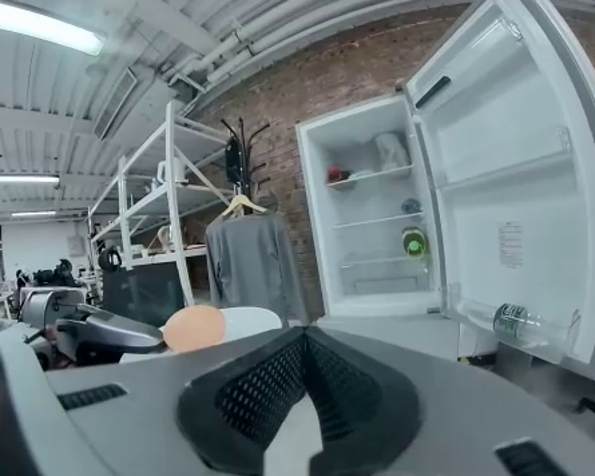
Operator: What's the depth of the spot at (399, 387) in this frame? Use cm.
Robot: I'd estimate 5.3 centimeters.
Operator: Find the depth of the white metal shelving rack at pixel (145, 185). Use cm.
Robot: That's 181.9 centimeters.
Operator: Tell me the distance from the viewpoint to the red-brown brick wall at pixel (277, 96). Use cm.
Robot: Somewhere near 143.2 centimeters.
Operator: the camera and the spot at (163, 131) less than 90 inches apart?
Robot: yes
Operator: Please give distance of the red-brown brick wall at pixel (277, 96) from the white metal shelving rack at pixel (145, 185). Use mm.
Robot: roughly 1597 millimeters
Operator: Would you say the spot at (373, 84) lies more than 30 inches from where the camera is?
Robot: yes
